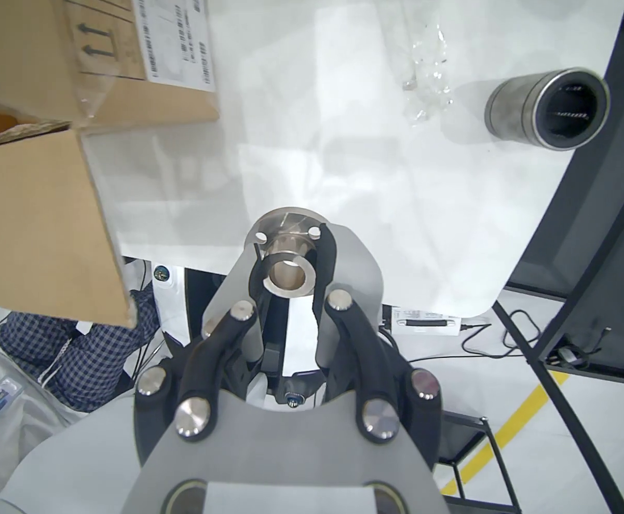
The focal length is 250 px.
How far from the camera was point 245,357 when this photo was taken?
0.282ft

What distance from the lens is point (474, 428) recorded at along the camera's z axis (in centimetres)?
120.4

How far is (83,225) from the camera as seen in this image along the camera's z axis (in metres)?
0.124

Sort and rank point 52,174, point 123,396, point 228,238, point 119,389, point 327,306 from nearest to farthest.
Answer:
point 327,306, point 52,174, point 228,238, point 123,396, point 119,389

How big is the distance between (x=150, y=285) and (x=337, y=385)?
0.875 m

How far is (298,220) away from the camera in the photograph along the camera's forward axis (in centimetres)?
11.9

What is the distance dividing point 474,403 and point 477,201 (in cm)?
137.7

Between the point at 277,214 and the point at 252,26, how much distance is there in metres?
0.207

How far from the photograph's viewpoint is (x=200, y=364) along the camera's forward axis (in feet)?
0.227

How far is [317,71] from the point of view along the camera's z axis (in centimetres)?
21.4

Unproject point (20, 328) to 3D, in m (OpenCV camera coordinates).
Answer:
(-0.822, 0.207, 0.594)

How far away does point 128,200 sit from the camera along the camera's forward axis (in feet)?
1.008

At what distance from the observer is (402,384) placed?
0.240 feet

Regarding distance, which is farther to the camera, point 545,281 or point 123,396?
point 545,281

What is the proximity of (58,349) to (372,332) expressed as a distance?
1020mm

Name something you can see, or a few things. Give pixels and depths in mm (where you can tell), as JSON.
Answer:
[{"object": "small flanged metal bushing", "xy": [287, 264], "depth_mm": 123}, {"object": "steel cylindrical bearing", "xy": [547, 109], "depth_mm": 153}, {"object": "crumpled clear plastic scrap", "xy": [426, 89]}]

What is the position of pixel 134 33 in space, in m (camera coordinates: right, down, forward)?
(-0.106, -0.133, 0.125)

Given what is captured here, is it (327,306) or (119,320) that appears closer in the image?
(327,306)
